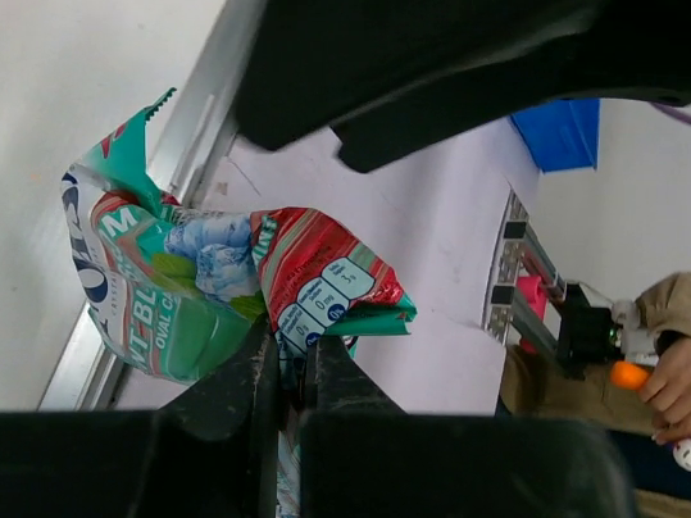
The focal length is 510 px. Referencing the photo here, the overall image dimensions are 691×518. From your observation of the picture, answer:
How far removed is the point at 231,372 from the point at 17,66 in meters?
0.238

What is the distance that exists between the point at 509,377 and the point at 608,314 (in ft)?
0.873

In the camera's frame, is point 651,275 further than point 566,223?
No

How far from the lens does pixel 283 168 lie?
0.396m

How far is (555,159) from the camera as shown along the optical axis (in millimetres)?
834

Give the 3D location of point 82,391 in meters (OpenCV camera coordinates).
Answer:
(-0.148, 0.075, 0.273)

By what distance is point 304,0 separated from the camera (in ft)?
0.298

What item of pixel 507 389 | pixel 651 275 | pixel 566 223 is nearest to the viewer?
pixel 507 389

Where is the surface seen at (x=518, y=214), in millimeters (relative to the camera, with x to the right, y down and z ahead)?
(274, -70, 815)

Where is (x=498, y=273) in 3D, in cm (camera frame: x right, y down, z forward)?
(22.5, 2.2, 75.6)

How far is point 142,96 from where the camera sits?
300mm

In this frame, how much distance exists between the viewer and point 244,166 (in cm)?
36.1

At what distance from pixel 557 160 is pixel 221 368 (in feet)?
2.771

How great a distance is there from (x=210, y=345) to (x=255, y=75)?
0.083 m

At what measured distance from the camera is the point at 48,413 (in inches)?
1.28

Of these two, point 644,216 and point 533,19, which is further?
point 644,216

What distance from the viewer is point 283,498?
0.372 feet

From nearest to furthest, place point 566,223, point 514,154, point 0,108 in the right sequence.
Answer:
1. point 0,108
2. point 514,154
3. point 566,223

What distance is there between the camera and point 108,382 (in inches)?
11.24

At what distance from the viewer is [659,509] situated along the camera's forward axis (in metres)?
0.928

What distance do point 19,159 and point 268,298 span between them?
0.657 ft

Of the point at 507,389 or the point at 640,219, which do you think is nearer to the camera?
the point at 507,389

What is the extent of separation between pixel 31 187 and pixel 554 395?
3.467 ft
